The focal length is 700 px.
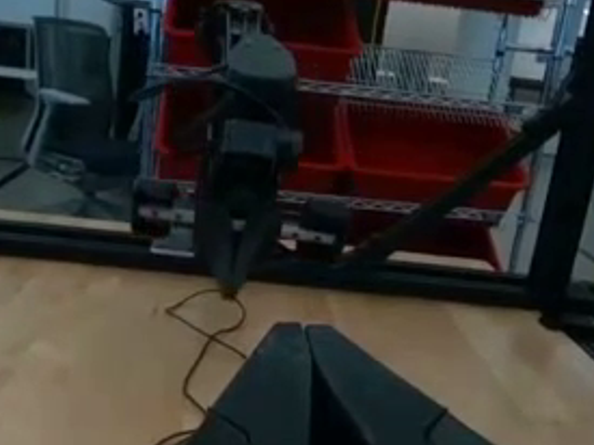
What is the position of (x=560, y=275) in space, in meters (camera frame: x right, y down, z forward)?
(0.269, 0.055, 0.736)

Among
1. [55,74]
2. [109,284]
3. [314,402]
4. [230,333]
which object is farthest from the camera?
[55,74]

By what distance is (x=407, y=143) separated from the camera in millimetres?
2033

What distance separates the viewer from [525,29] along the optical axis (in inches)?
86.87

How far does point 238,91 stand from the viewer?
1.963ft

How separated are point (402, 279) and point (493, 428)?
0.282m

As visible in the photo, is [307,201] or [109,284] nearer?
[307,201]

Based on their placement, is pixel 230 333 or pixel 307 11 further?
pixel 307 11

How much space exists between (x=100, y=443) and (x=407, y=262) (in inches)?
18.85

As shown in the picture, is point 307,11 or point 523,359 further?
point 307,11

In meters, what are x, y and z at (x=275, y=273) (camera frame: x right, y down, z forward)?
(-0.025, 0.055, 0.762)

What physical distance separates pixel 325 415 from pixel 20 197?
353.4cm

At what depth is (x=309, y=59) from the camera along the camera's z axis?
5.797 feet

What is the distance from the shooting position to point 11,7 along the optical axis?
4201 millimetres

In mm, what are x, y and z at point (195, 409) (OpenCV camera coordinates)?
(-72, 131, 485)

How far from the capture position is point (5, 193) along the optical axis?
3412 mm

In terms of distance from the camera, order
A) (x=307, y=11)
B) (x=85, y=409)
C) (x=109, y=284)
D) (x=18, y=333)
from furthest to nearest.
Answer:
(x=307, y=11)
(x=109, y=284)
(x=18, y=333)
(x=85, y=409)

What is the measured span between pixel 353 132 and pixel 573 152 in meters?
1.344

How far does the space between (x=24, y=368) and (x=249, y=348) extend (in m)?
0.183

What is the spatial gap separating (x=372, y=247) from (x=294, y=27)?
3.979ft

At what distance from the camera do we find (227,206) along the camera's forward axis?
1.896 feet

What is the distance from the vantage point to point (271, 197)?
23.35 inches

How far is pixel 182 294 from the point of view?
0.697 metres
